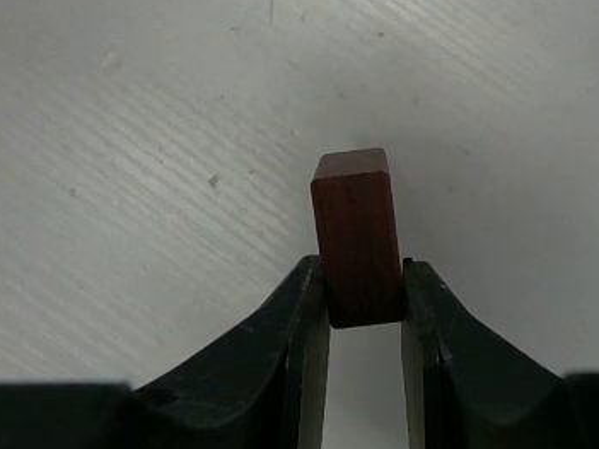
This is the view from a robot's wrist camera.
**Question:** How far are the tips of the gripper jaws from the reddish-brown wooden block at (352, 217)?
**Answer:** 23 millimetres

